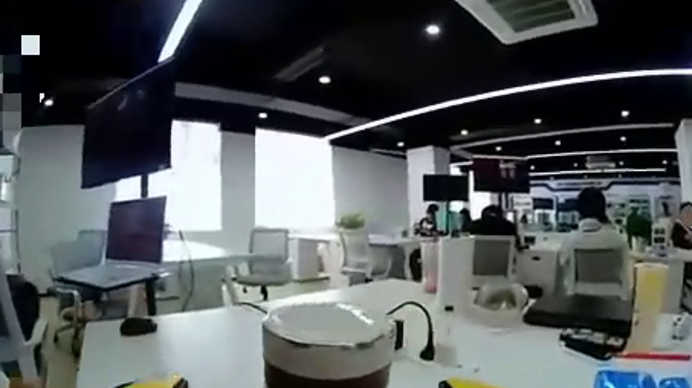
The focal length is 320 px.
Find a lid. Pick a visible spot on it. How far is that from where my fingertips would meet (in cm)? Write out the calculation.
Where the fingertips would meet: pixel (335, 370), depth ≈ 12.8 cm
Lid: pixel (310, 324), depth ≈ 13.7 cm
Forward = object depth − fingertip depth = 13.7 − 12.8 = 0.9 cm
Right of the fingertips ≈ -1.0 cm
Down from the fingertips ≈ -1.8 cm
Total distance = √(forward² + right² + down²) = √(0.9² + (-1.0)² + (-1.8)²) = 2.2 cm
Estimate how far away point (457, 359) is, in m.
0.54
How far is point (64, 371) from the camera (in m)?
1.74
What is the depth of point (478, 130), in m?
5.27
